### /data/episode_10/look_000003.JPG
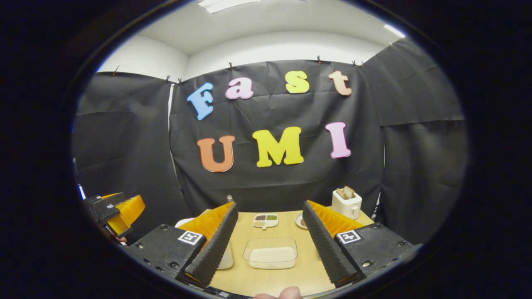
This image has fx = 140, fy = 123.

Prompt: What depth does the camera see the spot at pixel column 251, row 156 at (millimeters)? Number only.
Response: 1011

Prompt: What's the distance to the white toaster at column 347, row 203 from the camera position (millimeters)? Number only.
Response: 572

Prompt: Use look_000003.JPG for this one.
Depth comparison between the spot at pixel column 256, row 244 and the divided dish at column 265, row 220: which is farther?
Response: divided dish at column 265, row 220

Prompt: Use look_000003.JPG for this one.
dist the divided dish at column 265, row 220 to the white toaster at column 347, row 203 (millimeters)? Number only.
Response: 516

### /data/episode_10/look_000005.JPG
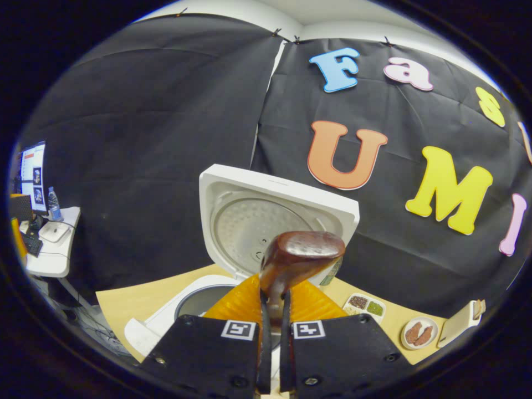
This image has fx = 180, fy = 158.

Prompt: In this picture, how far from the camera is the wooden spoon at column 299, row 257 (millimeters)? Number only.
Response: 67

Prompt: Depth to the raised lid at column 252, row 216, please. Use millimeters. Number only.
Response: 251

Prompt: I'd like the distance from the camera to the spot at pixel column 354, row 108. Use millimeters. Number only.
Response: 604

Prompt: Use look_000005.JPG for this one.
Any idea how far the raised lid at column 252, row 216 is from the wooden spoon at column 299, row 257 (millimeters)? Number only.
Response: 187

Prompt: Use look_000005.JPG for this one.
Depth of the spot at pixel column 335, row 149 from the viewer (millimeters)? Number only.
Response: 679

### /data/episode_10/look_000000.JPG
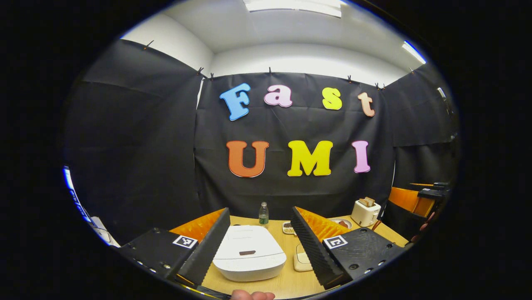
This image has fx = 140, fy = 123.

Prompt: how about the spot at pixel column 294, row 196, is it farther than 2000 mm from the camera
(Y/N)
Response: N

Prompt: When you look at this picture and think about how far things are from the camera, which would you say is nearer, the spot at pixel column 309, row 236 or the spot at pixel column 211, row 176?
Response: spot at pixel column 309, row 236

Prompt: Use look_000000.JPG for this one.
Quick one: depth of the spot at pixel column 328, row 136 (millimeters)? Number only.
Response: 877

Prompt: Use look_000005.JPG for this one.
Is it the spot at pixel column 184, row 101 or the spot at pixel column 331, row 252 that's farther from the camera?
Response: spot at pixel column 184, row 101

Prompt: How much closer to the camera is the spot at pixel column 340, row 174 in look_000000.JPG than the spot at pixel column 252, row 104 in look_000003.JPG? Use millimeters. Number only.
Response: 141

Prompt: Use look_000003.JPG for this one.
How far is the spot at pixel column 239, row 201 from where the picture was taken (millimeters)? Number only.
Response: 1011

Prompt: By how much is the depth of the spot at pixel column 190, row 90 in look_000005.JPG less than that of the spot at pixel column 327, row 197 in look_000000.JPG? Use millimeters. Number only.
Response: 195

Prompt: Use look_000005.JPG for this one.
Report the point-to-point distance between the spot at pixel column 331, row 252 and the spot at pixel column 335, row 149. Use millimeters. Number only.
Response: 715

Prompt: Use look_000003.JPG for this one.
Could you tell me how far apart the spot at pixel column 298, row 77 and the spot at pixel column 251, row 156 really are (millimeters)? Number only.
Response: 869

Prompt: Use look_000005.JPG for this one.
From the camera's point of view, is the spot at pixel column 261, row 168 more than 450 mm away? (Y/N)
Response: Y

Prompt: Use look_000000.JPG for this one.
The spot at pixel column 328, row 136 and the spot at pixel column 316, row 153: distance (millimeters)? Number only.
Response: 176

